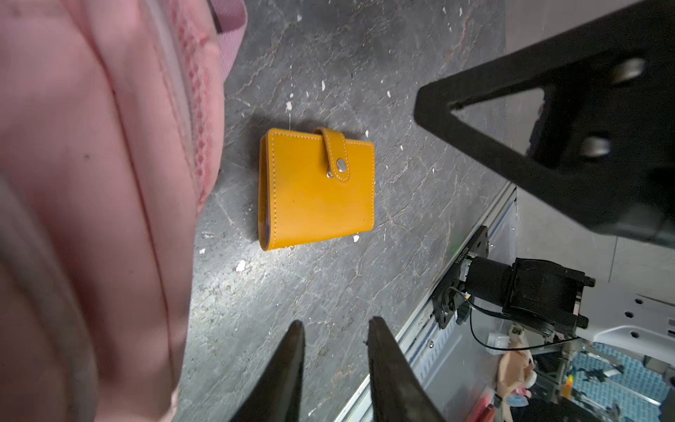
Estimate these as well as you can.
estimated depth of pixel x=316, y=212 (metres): 0.17
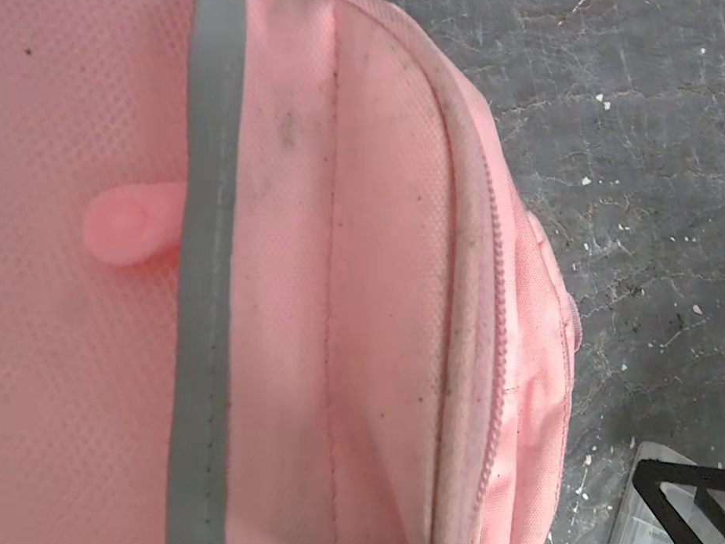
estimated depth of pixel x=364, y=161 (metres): 0.10
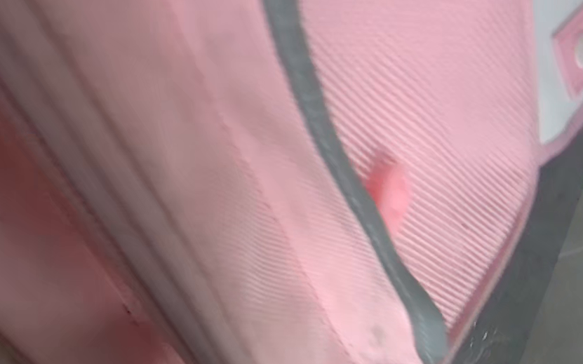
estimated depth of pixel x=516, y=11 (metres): 0.15
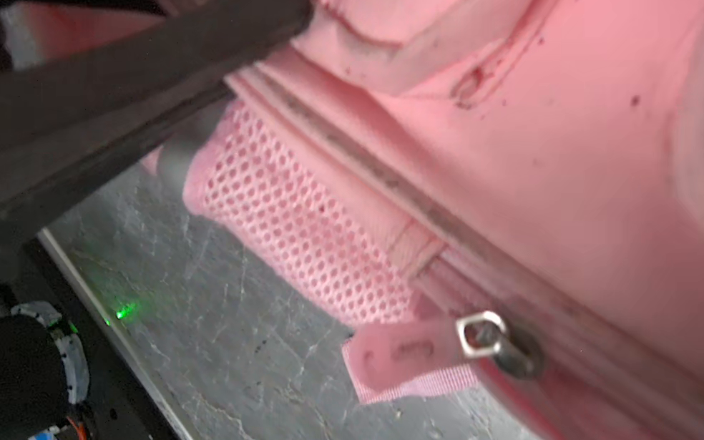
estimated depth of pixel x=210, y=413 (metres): 0.26
